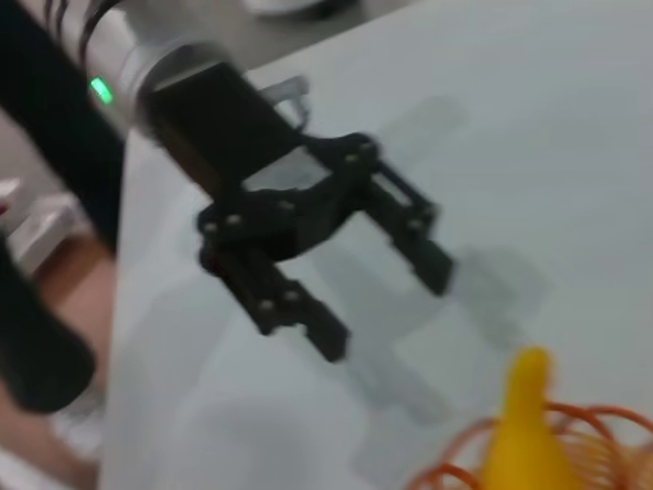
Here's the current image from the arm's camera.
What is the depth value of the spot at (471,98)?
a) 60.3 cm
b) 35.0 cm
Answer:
a) 60.3 cm
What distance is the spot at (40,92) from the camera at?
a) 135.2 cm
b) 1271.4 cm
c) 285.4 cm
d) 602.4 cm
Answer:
a) 135.2 cm
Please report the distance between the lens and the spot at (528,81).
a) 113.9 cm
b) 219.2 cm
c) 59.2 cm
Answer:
c) 59.2 cm
